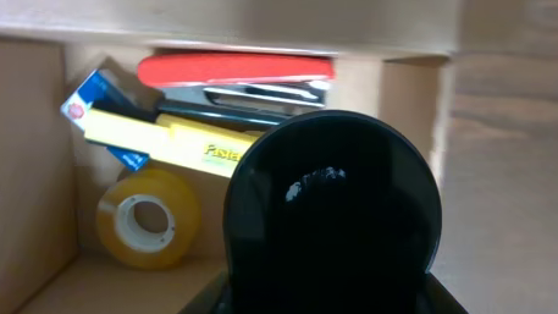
### Find the distance between the point at (481, 116) and the camera.
In this image, the depth of the point at (481, 116) is roughly 9.1 inches.

### Find the distance between the point at (325, 243) and the camera.
In this image, the depth of the point at (325, 243) is roughly 3.1 inches.

### Find the distance between the point at (155, 290) and the camera.
In this image, the depth of the point at (155, 290) is roughly 8.9 inches.

